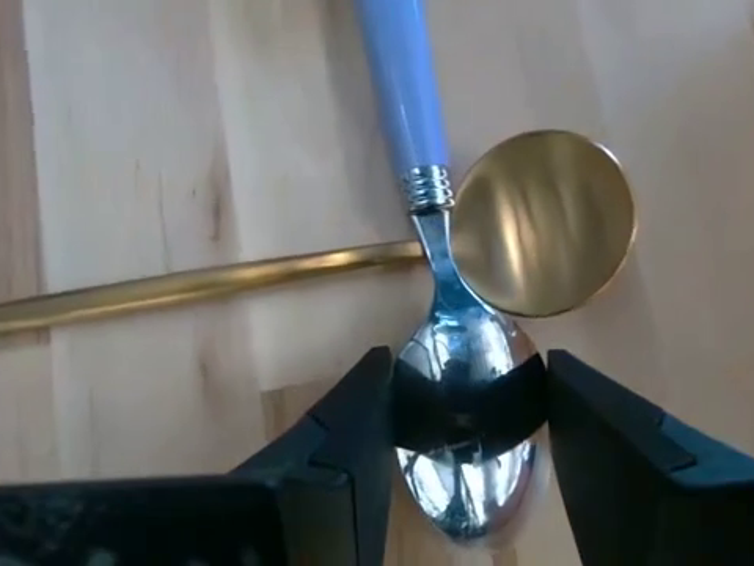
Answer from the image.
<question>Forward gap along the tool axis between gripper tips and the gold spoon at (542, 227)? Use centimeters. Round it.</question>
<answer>Approx. 1 cm.</answer>
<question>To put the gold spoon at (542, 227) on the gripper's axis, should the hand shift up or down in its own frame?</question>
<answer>Up.</answer>
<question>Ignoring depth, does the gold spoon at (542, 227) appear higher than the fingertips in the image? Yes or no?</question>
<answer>Yes.</answer>
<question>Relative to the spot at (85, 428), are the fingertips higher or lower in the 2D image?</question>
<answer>Higher.</answer>
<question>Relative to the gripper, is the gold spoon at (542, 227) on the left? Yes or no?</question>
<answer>No.</answer>
